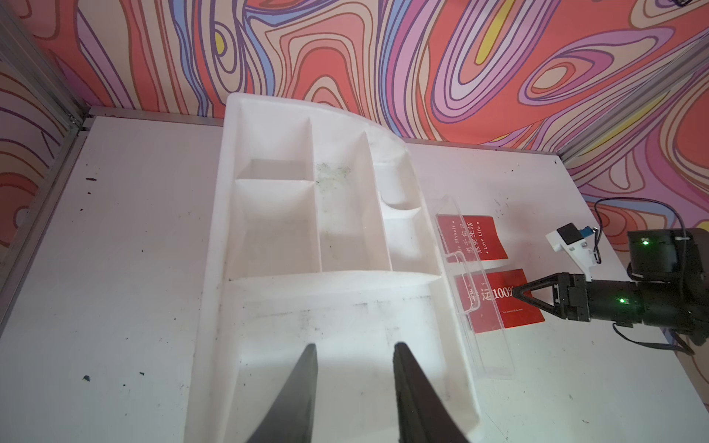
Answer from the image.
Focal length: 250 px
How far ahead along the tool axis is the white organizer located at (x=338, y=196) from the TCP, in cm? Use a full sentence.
The along-axis distance from the fingertips to the white organizer works out to 15.4 cm.
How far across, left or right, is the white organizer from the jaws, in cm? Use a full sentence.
Compared with the fingertips, the white organizer sits off to the side by 1.6 cm to the left.
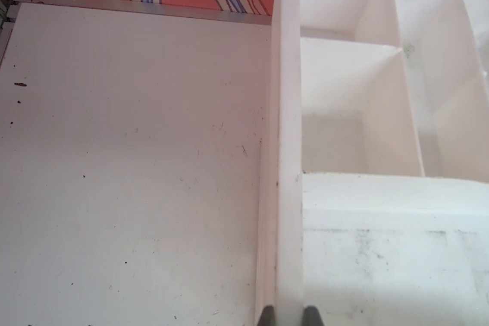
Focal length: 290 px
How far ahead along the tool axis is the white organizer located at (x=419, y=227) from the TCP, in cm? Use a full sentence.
The along-axis distance from the fingertips to the white organizer works out to 7.4 cm.
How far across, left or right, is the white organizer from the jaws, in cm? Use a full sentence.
Compared with the fingertips, the white organizer sits off to the side by 7.8 cm to the right.
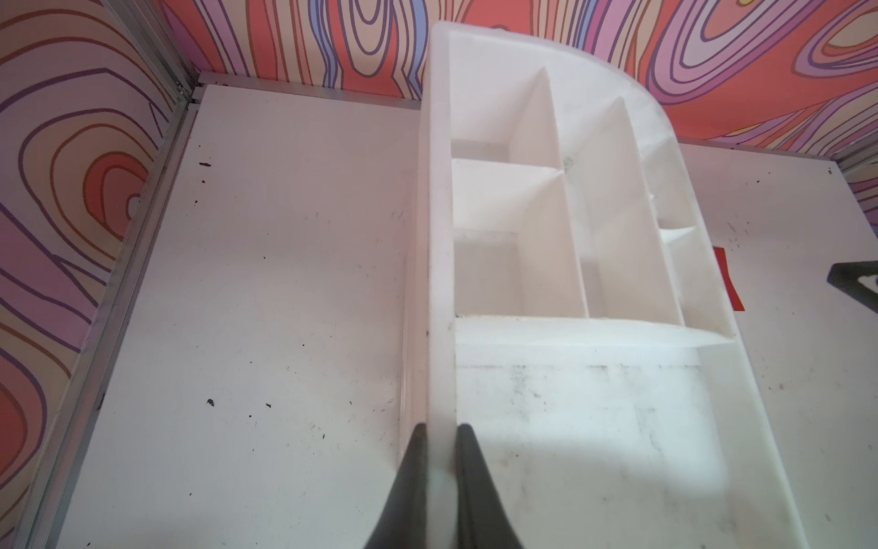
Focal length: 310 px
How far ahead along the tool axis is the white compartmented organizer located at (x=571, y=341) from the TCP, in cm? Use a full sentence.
The along-axis distance from the fingertips to the white compartmented organizer works out to 6.1 cm.
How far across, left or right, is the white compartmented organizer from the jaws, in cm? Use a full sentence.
Compared with the fingertips, the white compartmented organizer sits off to the side by 6.6 cm to the right.
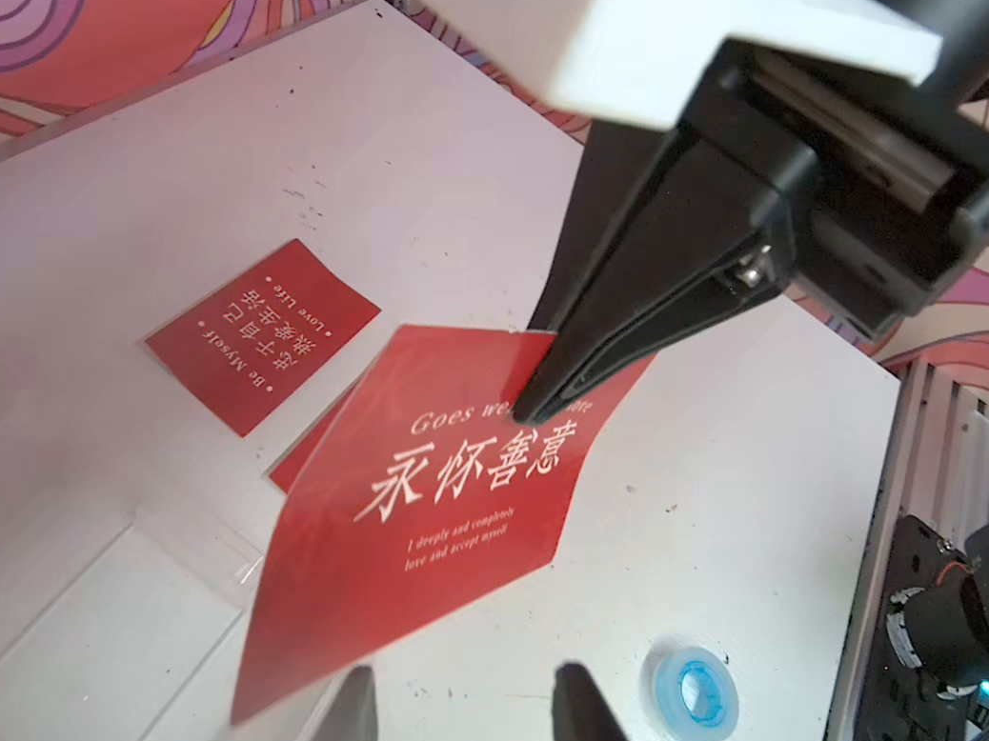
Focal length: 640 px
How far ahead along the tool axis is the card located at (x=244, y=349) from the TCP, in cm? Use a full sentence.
The along-axis distance from the fingertips to the card located at (x=244, y=349) works out to 34.7 cm.
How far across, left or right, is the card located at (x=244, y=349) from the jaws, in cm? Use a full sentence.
Compared with the fingertips, the card located at (x=244, y=349) sits off to the side by 16.0 cm to the left.
